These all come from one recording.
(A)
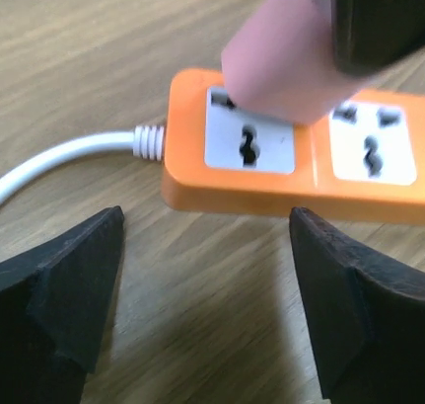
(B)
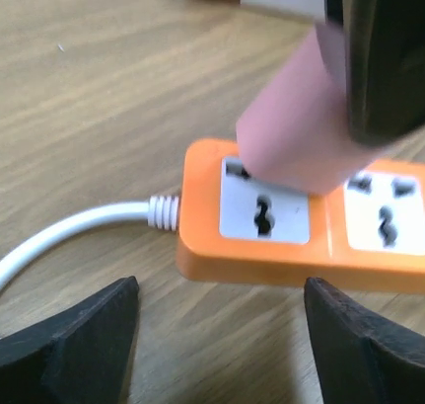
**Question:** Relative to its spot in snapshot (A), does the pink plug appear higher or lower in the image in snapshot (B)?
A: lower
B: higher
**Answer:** A

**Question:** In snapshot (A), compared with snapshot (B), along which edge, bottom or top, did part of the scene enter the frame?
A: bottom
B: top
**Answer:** A

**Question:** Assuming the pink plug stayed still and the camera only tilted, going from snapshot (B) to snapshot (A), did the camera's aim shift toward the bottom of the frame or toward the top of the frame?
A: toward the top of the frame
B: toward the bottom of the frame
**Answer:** B

